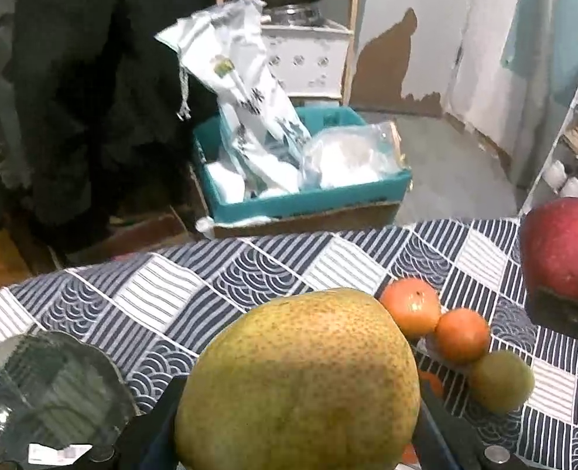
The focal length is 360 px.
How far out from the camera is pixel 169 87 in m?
0.526

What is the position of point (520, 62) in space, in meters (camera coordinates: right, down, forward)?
(1.083, -0.877, 1.322)

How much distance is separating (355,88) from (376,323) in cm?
176.3

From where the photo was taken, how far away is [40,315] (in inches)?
12.86

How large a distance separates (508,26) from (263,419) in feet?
6.388

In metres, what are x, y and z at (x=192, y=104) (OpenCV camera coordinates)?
(-0.171, -0.240, 0.605)

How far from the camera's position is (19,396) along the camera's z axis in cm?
26.2

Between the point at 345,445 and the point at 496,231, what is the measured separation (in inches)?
19.88

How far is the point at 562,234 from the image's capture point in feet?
0.434

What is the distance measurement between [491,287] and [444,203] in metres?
0.869

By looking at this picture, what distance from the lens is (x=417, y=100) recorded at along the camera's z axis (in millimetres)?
1761

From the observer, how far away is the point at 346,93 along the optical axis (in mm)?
792

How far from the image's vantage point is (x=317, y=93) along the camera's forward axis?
0.774m

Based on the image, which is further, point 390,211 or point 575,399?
point 390,211

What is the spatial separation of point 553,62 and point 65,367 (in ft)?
5.784

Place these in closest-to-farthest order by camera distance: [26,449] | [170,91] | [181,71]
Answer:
[26,449] < [181,71] < [170,91]

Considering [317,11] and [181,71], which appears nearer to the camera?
[181,71]

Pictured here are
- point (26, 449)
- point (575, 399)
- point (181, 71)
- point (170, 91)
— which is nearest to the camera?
point (26, 449)

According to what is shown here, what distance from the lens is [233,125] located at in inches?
21.63

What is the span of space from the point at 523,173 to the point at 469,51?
71.8cm

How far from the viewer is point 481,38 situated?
1447mm

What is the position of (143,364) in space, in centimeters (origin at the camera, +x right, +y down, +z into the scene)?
(-13.6, 11.5, 29.7)

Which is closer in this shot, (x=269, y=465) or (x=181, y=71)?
(x=269, y=465)
